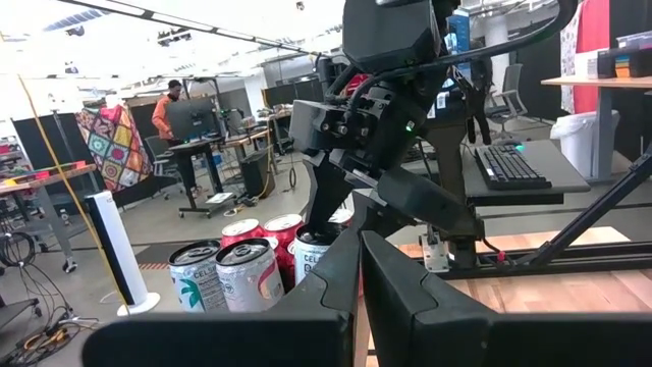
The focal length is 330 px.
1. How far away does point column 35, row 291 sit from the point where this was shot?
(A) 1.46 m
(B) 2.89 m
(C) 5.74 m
B
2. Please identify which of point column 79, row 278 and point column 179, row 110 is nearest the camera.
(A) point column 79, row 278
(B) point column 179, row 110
A
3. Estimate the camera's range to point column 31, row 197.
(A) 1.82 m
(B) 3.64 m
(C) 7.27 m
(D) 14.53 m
B
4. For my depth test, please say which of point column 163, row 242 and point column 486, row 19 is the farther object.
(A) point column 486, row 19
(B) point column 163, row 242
A
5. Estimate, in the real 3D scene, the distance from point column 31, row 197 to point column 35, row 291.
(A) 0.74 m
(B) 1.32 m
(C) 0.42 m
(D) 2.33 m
B
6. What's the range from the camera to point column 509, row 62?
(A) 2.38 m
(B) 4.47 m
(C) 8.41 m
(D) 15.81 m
B
